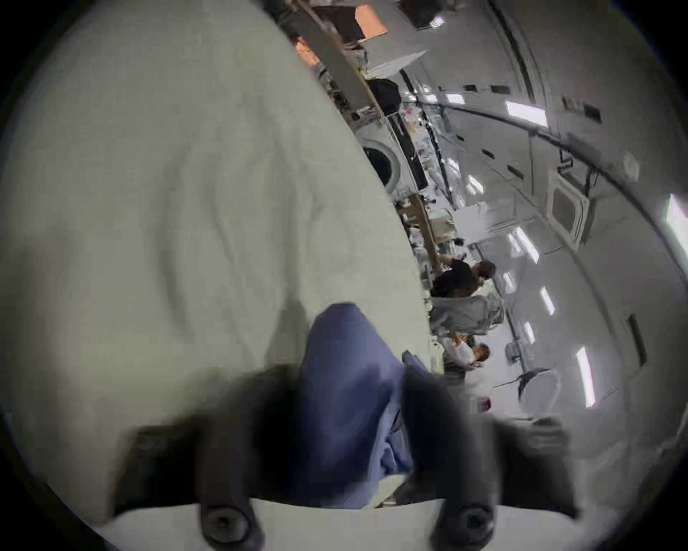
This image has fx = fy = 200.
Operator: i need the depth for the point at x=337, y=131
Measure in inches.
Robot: 17.0 in
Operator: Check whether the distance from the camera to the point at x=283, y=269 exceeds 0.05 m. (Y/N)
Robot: Y
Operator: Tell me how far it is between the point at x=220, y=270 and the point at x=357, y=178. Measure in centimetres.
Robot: 42.6 cm
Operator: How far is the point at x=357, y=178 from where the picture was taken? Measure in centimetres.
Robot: 43.3 cm
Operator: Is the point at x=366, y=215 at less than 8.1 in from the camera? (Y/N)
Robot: N
